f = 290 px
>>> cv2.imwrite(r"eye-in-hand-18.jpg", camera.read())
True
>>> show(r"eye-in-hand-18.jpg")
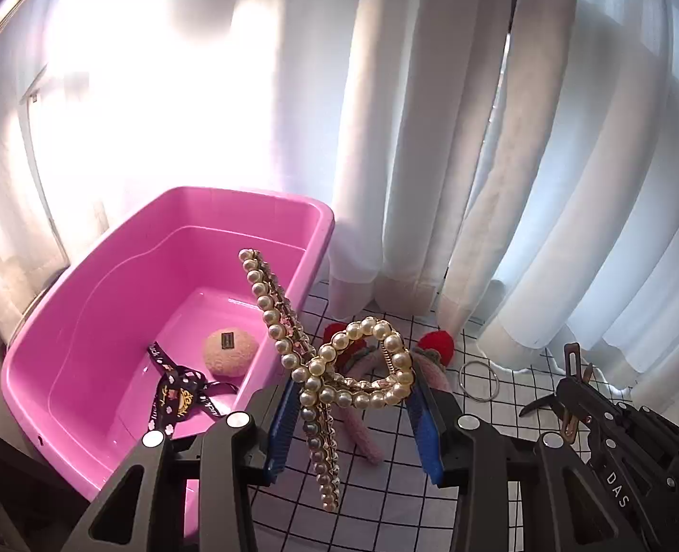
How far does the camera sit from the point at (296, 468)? 29 centimeters.
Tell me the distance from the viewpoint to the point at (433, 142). Around 31 centimeters.
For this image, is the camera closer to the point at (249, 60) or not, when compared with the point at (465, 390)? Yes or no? yes
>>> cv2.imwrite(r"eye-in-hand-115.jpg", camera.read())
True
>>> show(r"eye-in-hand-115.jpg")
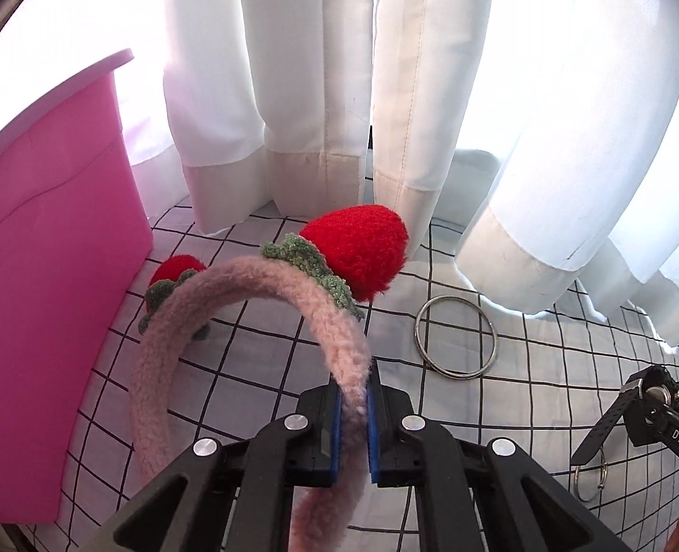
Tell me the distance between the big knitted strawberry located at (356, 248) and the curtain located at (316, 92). 13 centimeters or so.
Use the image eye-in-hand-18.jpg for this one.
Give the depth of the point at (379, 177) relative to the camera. I'd say 33 centimeters.
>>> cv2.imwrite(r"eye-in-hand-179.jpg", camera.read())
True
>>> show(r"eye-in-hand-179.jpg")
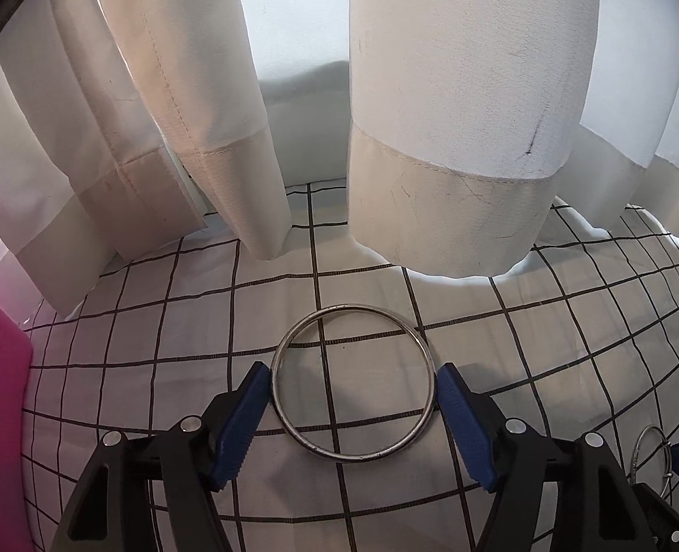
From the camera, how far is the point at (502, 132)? Roughly 8 centimeters from the viewpoint.
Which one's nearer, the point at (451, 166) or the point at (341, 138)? The point at (451, 166) is nearer.
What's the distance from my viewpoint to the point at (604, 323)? 12 centimeters from the camera.
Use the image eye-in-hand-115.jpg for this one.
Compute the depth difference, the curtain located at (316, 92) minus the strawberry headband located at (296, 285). by 6 centimeters
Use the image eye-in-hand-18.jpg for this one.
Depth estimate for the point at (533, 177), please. Close to 27 centimeters.
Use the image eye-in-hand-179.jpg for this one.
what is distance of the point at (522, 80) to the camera The depth is 7 centimeters.
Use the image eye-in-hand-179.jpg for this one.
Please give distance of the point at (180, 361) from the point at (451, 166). Around 16 centimeters.
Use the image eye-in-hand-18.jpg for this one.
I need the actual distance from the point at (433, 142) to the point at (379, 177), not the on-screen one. I'd say 8 centimeters.
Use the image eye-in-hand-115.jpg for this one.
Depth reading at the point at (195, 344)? Close to 20 centimeters.
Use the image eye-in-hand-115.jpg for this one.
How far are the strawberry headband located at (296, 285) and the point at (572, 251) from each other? I'd say 19 centimeters.
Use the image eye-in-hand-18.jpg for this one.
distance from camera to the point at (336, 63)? 27 centimeters, roughly.
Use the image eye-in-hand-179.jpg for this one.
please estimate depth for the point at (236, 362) 13 centimeters or so.
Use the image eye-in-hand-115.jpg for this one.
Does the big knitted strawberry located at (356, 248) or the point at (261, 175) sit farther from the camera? The point at (261, 175) sits farther back.
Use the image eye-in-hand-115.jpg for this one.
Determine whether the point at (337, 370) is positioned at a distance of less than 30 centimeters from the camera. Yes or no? yes
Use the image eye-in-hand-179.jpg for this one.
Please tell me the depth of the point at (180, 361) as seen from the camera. Depth: 14 centimeters.
